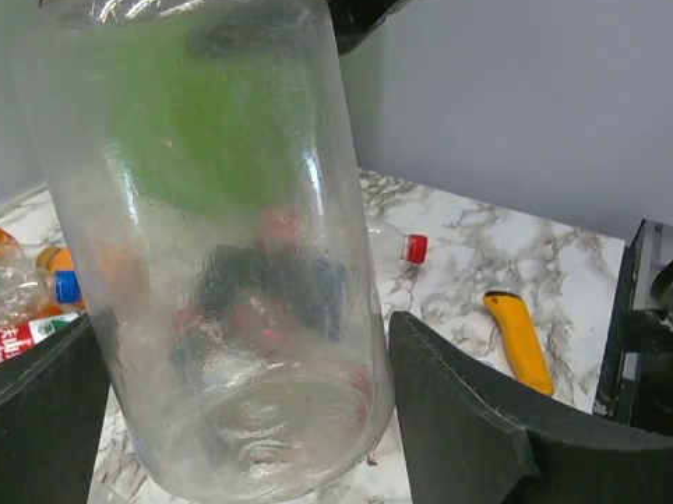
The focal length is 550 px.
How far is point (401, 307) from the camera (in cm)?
56.7
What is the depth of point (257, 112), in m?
0.106
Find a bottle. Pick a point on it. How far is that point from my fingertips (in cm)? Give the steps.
Where the fingertips would meet: at (252, 324), depth: about 14.9 cm
Bottle: at (236, 314), depth: about 11.5 cm
Ahead = object depth - fingertip depth = 11.5 - 14.9 = -3.4 cm
Right of the fingertips: about -0.2 cm
Down from the fingertips: about -0.6 cm
Total distance = sqrt(ahead^2 + right^2 + down^2) = sqrt((-3.4)^2 + (-0.2)^2 + (-0.6)^2) = 3.5 cm
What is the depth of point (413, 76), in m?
0.757
